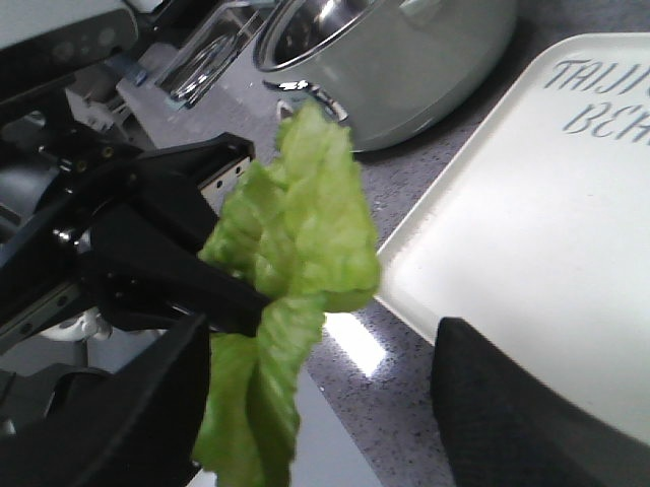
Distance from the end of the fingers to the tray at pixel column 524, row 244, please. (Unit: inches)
9.8
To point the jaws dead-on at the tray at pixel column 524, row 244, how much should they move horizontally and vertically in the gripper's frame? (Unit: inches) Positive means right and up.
[5.3, -2.2]
